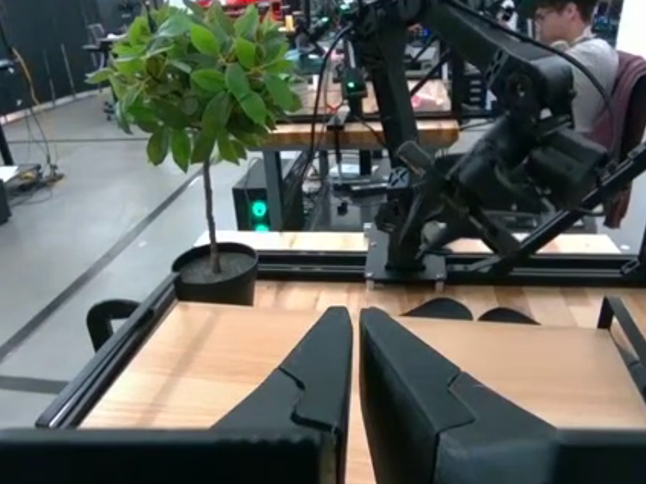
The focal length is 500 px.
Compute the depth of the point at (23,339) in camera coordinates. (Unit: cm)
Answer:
Looks like 217.7 cm.
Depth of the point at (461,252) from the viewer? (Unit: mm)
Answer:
Approximately 821 mm.
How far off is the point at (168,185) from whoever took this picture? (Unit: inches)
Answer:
Roughly 153.5 in.
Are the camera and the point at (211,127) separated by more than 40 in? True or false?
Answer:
False.
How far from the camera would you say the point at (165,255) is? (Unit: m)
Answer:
I'd say 2.841 m.
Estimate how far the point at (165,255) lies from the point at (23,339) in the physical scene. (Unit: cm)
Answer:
Straight line: 87.0 cm.
